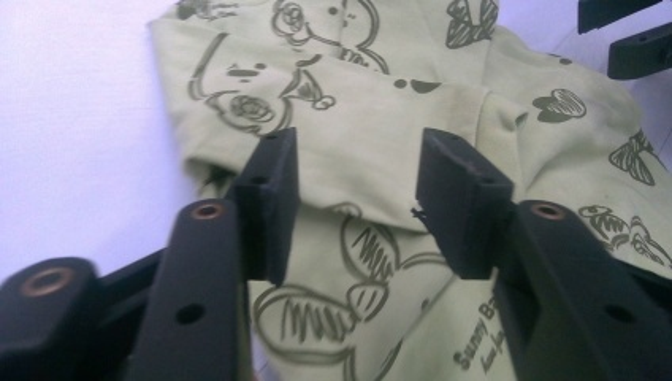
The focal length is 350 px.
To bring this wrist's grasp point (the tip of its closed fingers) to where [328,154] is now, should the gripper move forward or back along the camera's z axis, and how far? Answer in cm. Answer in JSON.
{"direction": "forward", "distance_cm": 5.3}

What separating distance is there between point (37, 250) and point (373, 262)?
0.142m

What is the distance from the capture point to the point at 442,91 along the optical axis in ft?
0.609

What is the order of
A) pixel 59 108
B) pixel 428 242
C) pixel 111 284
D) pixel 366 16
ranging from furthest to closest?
pixel 366 16
pixel 59 108
pixel 428 242
pixel 111 284

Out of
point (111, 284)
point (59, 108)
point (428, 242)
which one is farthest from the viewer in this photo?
point (59, 108)

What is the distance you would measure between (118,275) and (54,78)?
0.571ft

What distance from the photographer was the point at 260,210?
0.080 m

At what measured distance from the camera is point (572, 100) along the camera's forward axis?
186mm

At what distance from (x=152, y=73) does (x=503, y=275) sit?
20.2cm

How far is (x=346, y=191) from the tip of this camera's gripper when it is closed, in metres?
0.047

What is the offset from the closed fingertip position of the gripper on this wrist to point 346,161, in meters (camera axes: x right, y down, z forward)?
(0.000, -0.009, 0.054)

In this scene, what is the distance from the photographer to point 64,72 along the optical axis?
18.6 centimetres

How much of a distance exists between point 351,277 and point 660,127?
241 millimetres

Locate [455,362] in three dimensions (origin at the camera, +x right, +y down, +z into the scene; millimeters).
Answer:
(47, 68, 135)

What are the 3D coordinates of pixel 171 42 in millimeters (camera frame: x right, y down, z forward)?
(-90, -81, 187)

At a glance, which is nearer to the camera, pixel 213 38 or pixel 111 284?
pixel 111 284

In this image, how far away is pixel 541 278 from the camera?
0.208 ft

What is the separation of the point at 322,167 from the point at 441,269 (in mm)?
67

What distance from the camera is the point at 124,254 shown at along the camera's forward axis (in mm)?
148

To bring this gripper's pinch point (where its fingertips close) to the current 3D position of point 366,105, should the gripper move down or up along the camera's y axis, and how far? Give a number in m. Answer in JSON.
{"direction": "up", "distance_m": 0.040}

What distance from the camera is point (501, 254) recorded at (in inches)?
3.30

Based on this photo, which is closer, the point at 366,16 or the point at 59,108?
the point at 59,108

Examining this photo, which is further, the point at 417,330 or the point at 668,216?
the point at 668,216

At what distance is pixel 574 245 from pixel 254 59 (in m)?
0.175

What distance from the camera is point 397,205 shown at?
155 mm

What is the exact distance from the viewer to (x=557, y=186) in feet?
0.604

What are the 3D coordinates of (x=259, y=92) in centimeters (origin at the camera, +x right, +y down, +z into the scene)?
(-3.7, -4.8, 16.8)
